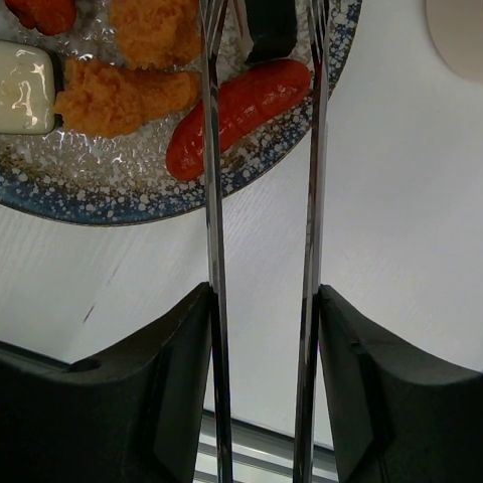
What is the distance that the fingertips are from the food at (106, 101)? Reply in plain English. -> The gap from the gripper tips to the food at (106, 101) is around 12.2 cm.
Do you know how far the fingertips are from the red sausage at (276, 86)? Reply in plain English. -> The gap between the jaw tips and the red sausage at (276, 86) is about 11.8 cm.
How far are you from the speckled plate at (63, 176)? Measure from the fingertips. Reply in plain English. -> The distance separating the speckled plate at (63, 176) from the fingertips is 15.0 cm.
